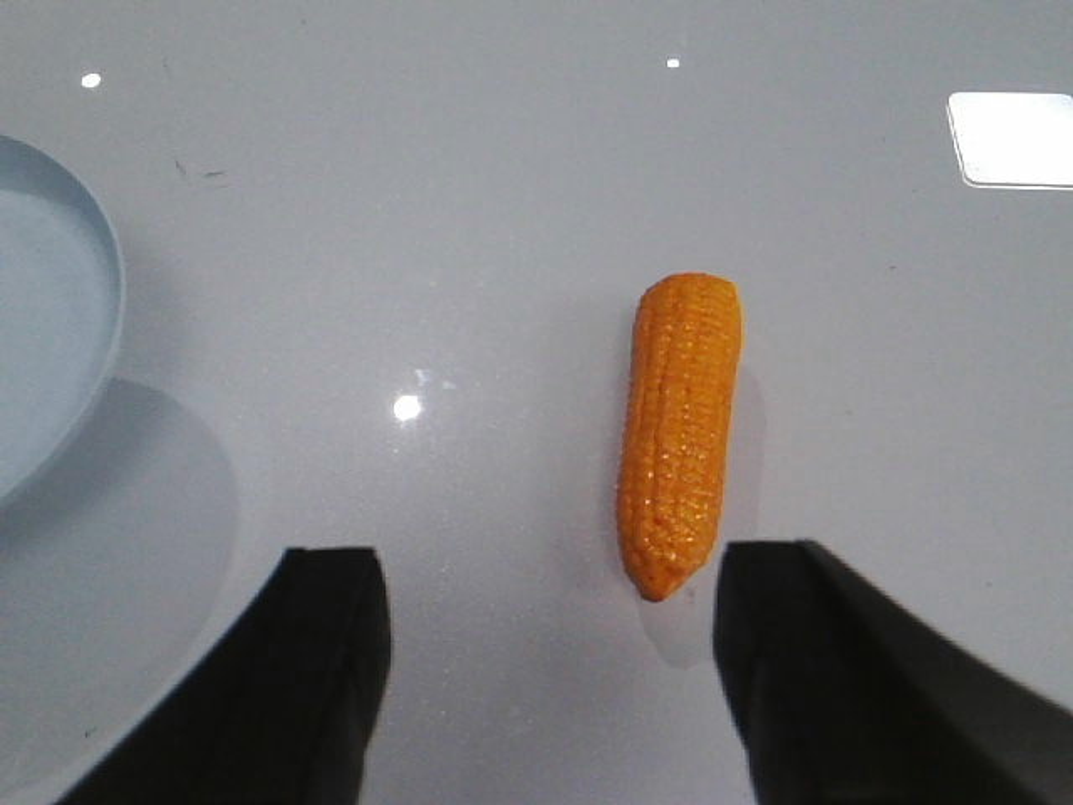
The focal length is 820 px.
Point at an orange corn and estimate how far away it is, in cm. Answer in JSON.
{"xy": [688, 326], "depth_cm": 32.6}
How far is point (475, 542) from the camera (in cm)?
32.8
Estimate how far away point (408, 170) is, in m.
0.440
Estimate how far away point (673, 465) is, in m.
0.298
